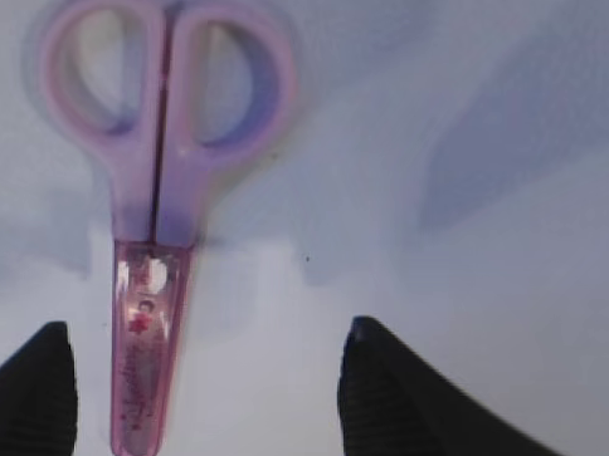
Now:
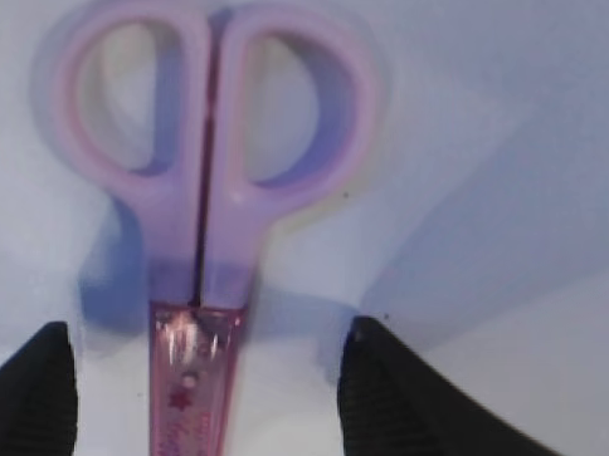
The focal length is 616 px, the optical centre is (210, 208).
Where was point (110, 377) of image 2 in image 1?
[80, 308]
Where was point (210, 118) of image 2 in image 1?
[164, 89]
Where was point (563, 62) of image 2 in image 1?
[440, 53]
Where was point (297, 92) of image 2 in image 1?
[234, 70]
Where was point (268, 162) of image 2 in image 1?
[212, 127]
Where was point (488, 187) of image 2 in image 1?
[386, 152]
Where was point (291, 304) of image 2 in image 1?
[231, 247]
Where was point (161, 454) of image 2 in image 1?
[122, 372]
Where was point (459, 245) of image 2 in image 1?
[364, 200]
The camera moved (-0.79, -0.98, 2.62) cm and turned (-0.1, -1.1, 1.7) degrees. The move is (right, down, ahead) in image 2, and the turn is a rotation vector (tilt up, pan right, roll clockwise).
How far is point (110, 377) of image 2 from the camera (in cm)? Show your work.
Match in image 1: (80, 308)
Lens distortion: small
Without the rotation = (80, 308) rotated by (0.1, 1.1, -1.7) degrees = (95, 310)
Disparity in y = 310 - 377 = -67 px
Pixels from centre = 310 - 208 = 102 px
Depth = (focal length * move down - pixels from centre * move ahead) / disparity = (616 * (-0.98) - 102 * 2.62) / (-67) = (-603.68 - 267.24) / (-67) = -870.92 / (-67) = 13.0 cm
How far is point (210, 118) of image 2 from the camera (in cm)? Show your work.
Match in image 1: (164, 89)
Lens distortion: small
Without the rotation = (164, 89) rotated by (0.1, 1.1, -1.7) degrees = (172, 89)
Disparity in x = 172 - 210 = -38 px
Pixels from centre = 172 - 210 = -38 px
Depth = (focal length * move right - pixels from centre * move ahead) / disparity = (616 * (-0.79) - (-38) * 2.62) / (-38) = (-486.64 - (-99.56)) / (-38) = -387.08 / (-38) = 10.2 cm
